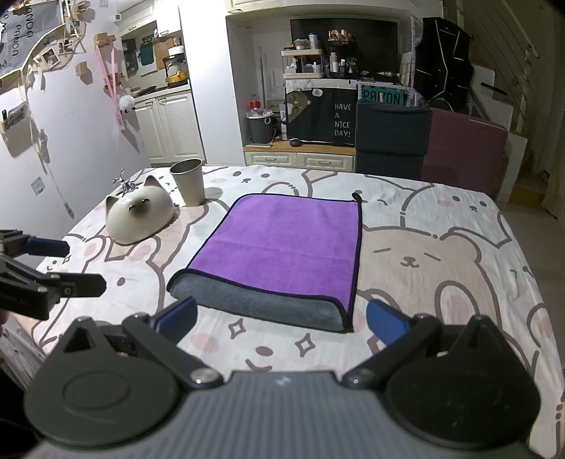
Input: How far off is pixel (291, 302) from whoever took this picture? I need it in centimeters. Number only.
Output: 38.2
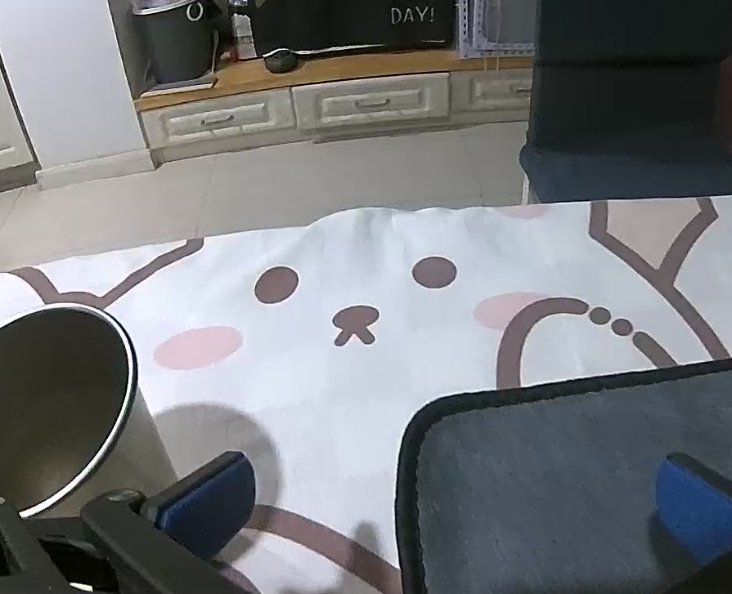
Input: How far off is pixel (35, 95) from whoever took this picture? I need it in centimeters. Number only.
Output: 173.7
